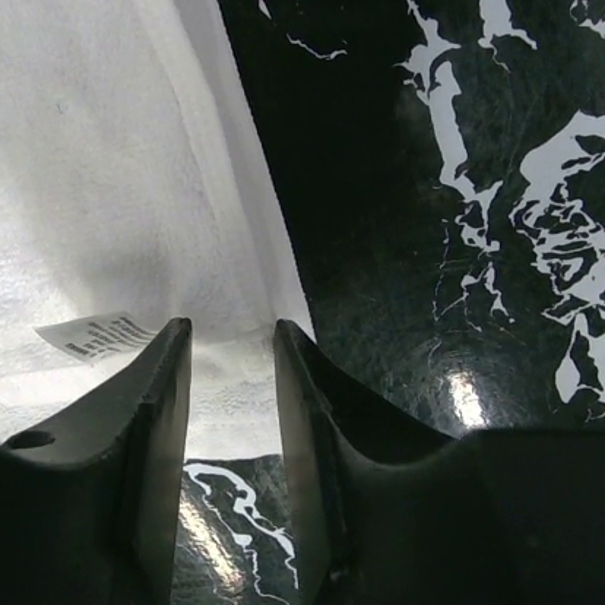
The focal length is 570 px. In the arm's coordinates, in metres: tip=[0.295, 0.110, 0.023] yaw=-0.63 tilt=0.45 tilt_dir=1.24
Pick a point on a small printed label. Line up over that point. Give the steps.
Small printed label: pixel (98, 333)
Going straight down, the gripper lands at: (236, 318)
Error right in the picture ~ -0.039 m
Error up in the picture ~ -0.007 m
Picture right, in the arm's axes = (cos(yaw), sin(yaw)) = (cos(-0.63), sin(-0.63)) = (0.808, -0.589)
Picture up, in the arm's axes = (-sin(yaw), cos(yaw)) = (0.589, 0.808)
Move = error right * picture right + error up * picture up = -0.039 * (0.808, -0.589) + (-0.007) * (0.589, 0.808) = (-0.036, 0.017) m
Goal = tip + move = (0.295, 0.110) + (-0.036, 0.017) = (0.259, 0.127) m
Length of the move = sqrt((-0.036)**2 + 0.017**2) = 0.040 m
Lined up to begin with (within 0.02 m)? 0.040 >= 0.02, so no
